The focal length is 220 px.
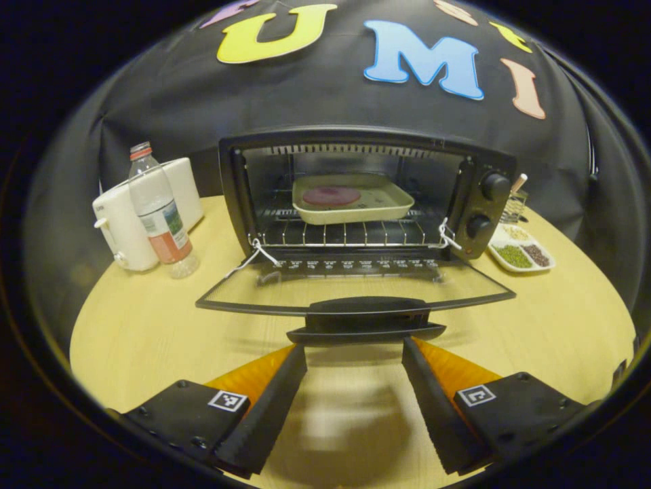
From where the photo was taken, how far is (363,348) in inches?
7.83

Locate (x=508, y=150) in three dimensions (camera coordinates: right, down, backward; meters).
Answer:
(0.564, -0.349, -0.438)

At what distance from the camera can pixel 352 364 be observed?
0.604ft

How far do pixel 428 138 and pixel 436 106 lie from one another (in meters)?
0.411

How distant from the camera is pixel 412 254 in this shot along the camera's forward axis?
294mm

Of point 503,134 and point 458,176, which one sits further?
point 503,134

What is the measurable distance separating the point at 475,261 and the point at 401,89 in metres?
0.492

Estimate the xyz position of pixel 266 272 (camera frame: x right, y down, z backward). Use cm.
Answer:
(-8.5, 4.5, -29.8)

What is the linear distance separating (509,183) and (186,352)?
1.500 feet

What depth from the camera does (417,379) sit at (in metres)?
0.094

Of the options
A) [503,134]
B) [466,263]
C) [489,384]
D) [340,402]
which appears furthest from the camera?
[503,134]

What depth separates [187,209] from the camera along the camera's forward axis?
0.390m

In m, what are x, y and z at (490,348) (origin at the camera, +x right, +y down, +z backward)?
(0.191, 0.139, -0.172)

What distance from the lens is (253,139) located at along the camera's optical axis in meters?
0.187

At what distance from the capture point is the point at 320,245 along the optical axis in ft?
0.972

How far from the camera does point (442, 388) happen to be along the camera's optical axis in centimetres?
6.8

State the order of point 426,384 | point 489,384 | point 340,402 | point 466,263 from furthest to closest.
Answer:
point 466,263
point 340,402
point 426,384
point 489,384

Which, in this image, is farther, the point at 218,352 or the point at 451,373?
the point at 218,352

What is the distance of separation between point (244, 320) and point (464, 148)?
0.336 metres

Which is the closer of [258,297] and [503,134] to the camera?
[258,297]

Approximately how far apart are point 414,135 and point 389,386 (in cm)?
28.0

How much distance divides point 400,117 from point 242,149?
1.452 feet

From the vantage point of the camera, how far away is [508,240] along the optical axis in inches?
12.56
